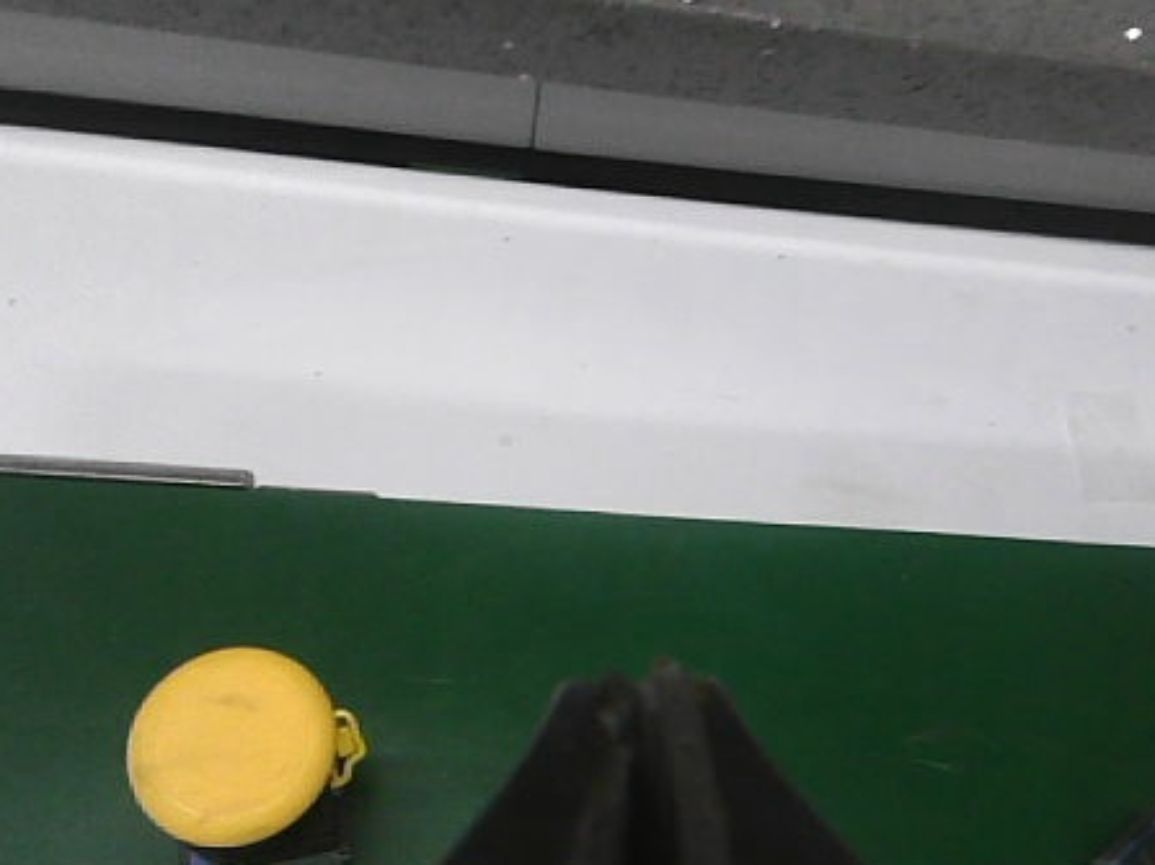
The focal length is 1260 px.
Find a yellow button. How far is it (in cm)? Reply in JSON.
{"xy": [239, 737], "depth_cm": 26.7}
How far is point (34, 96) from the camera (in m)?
0.468
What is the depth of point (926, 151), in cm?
48.7
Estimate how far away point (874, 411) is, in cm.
46.5
